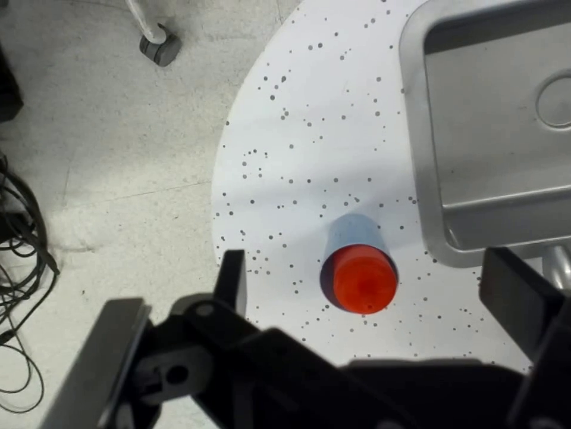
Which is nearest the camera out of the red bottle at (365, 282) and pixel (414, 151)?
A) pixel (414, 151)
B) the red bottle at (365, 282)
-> B
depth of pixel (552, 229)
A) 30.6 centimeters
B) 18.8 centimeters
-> A
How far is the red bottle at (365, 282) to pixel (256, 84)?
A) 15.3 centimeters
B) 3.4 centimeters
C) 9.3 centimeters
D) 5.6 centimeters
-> A
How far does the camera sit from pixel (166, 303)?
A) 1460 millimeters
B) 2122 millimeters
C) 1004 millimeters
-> C
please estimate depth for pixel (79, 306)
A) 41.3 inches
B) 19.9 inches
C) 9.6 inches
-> A
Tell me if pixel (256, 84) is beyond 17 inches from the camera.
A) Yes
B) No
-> B
